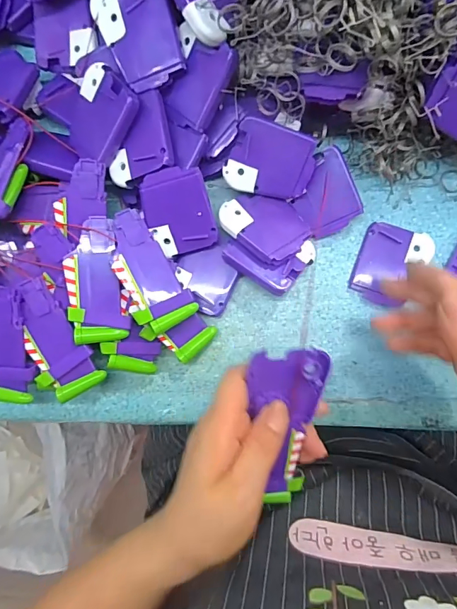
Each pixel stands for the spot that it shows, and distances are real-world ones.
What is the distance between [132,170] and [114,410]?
19.0cm

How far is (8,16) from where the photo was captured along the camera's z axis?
321 millimetres

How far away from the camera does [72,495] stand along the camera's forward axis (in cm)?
67.1

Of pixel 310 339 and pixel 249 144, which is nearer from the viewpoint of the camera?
pixel 249 144

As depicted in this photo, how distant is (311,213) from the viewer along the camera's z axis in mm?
314

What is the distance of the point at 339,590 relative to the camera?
0.798 ft

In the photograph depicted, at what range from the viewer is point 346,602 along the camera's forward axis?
0.235 metres

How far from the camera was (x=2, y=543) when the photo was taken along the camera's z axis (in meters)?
0.688

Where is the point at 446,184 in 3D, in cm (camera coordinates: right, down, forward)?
(17.3, -9.5, 32.0)

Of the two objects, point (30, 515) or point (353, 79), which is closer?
point (353, 79)

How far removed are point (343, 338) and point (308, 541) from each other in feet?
0.493

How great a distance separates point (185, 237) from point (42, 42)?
0.635ft

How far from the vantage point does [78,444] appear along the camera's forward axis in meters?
0.688

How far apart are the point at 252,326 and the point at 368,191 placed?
5.63 inches

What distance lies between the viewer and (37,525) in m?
0.716

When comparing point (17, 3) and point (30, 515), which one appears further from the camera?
point (30, 515)

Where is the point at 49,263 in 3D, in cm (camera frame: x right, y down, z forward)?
(-13.0, -3.0, 29.2)

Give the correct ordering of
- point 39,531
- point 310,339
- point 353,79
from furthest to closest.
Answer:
point 39,531
point 310,339
point 353,79

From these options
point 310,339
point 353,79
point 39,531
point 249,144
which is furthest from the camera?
point 39,531

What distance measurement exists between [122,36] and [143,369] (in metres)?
0.240

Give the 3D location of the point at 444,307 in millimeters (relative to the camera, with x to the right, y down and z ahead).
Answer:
(122, 2, 228)

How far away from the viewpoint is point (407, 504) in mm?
310

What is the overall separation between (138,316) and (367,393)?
188mm
